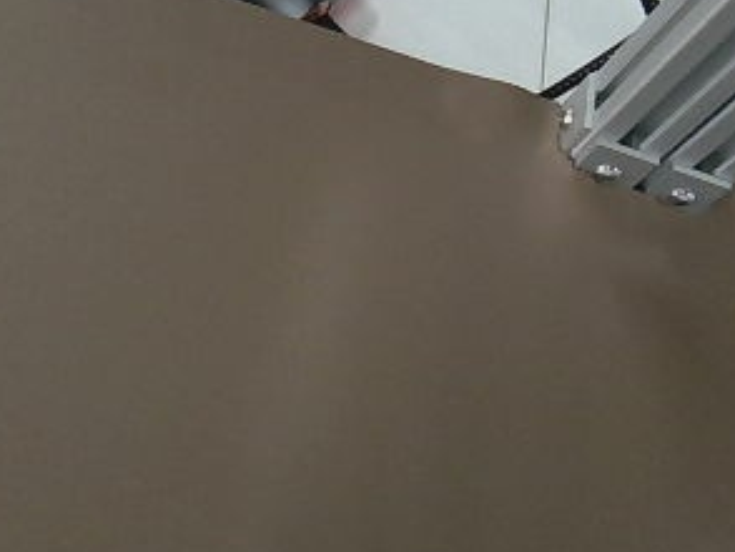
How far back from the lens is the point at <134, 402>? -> Around 0.35 metres
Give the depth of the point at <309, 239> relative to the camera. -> Around 0.40 metres
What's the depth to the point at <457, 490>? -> Around 0.38 metres
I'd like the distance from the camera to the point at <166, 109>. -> Around 0.40 metres
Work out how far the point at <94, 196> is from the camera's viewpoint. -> Around 0.38 metres
